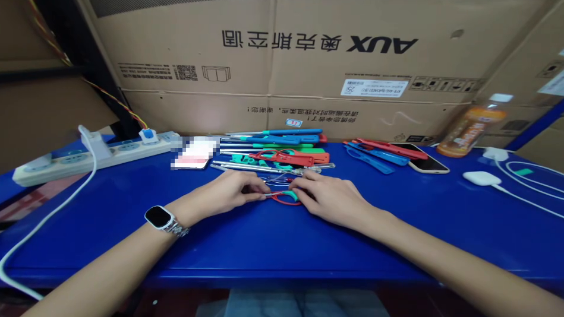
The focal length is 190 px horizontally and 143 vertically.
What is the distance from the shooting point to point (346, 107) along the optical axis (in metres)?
0.476

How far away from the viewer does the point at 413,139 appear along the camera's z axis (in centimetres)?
57.7

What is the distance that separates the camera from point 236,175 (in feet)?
0.946

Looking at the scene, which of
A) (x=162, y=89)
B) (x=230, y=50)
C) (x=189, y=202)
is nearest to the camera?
(x=189, y=202)

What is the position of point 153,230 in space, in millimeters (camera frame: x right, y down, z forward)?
(-147, 108, 223)

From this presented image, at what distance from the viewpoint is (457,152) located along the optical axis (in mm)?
532

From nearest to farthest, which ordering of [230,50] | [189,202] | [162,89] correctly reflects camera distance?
[189,202] → [230,50] → [162,89]

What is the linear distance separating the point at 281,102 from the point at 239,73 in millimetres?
130

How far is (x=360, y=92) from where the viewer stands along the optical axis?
17.40 inches

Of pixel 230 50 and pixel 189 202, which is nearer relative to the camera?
pixel 189 202

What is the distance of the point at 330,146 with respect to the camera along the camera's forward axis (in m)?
0.550

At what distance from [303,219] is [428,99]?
1.559 feet

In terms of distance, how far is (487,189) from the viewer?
1.487 feet

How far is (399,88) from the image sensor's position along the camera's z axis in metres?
0.435

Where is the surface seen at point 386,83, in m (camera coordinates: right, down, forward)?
(0.238, -0.226, 0.426)

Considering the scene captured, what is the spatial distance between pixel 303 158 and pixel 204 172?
22.5 cm

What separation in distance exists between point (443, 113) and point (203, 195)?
0.613 m

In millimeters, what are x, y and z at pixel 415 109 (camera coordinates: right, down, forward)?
(338, -165, 488)

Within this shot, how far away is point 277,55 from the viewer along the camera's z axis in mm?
367

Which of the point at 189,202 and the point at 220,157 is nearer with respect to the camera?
the point at 189,202

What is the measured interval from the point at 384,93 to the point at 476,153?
405 millimetres

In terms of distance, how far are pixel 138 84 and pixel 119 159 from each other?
0.229m
